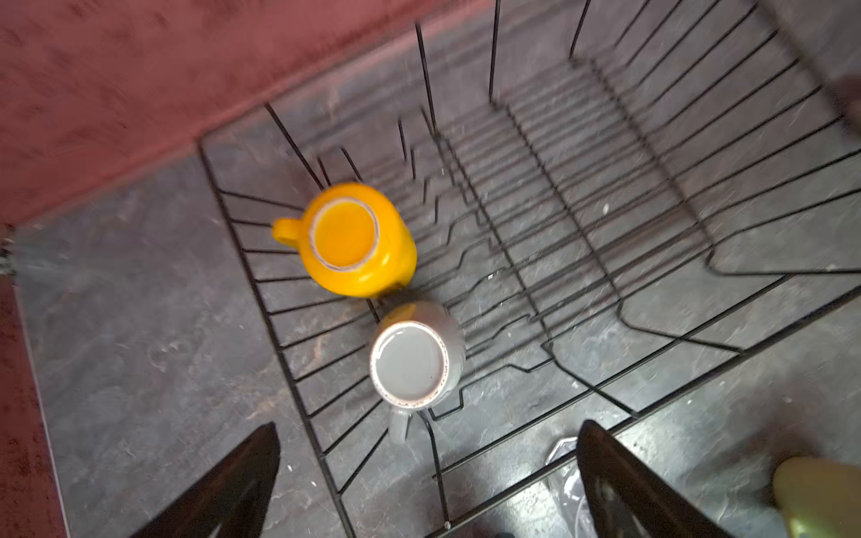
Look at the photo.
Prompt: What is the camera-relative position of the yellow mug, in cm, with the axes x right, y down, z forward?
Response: (-5.4, -1.8, 21.5)

